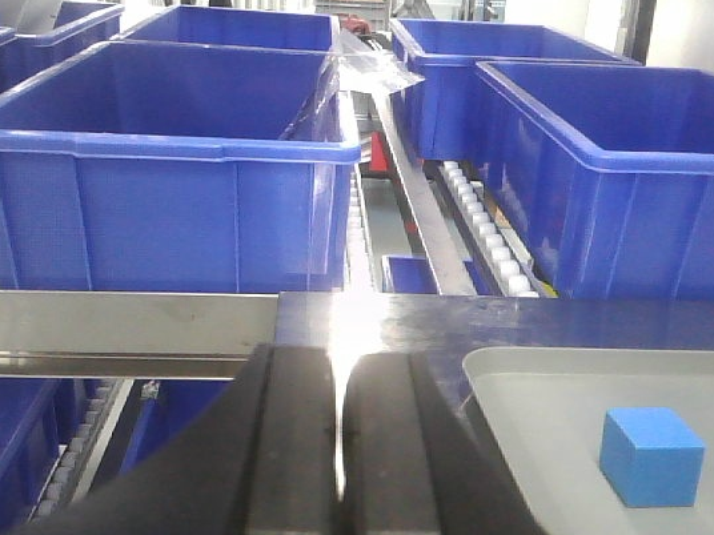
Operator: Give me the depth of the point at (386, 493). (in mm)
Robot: 80 millimetres
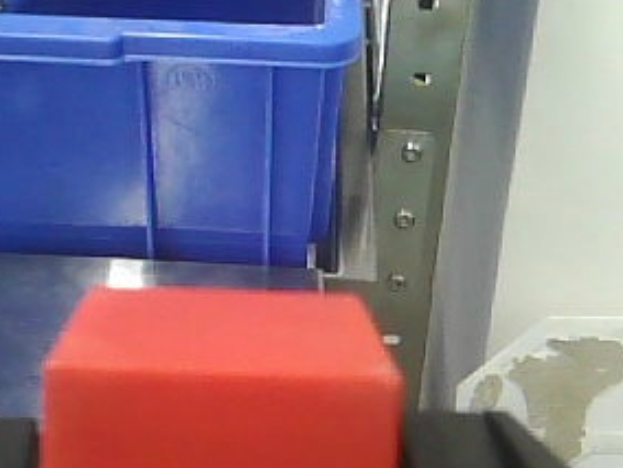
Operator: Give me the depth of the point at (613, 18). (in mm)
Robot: 738 millimetres
